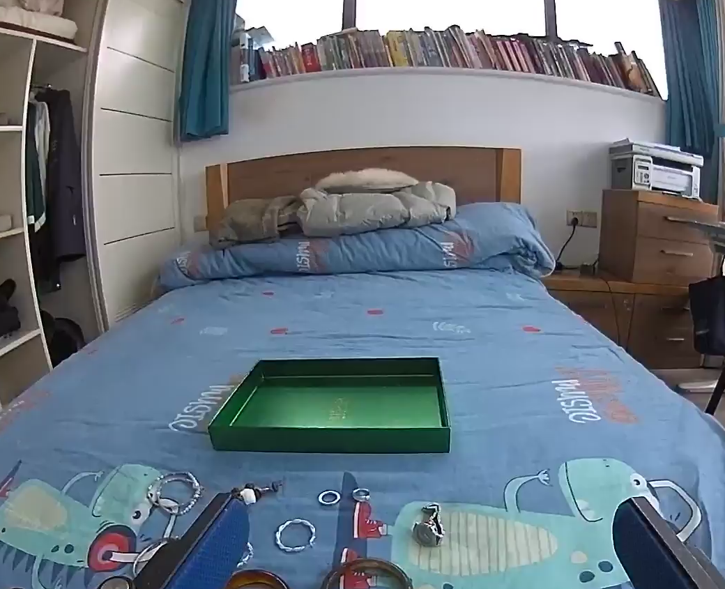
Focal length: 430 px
Question: Between the shallow green tray @ [331, 438] and the point at [116, 277], which is nearer the lens?
Answer: shallow green tray @ [331, 438]

Question: Between the watch @ [426, 525] and the point at [588, 227], which is nearer the lens?
Answer: watch @ [426, 525]

Question: Between the point at [680, 146] and the point at [254, 306], which is nearer the lens?
Answer: point at [254, 306]

Question: Between the point at [436, 538] and the point at [395, 492], which is nearer the lens?
Answer: point at [436, 538]

Question: Find the depth of the point at [105, 377]. (Unit: centimetres) Leave out the unit.
Answer: 78.9

Question: How far does the shallow green tray @ [331, 438] sit from the watch @ [426, 525], in centimetres? Leave out the unit.
Answer: 16.9

Question: Calculate the distance from the point at [105, 377] to the point at [680, 146]. (Unit: centimetres) Leave out the unit.
Answer: 258.2

Question: Straight-line distance, the point at [116, 277] to the point at [395, 492], in centimetres? Leave out the unit.
Answer: 175.1

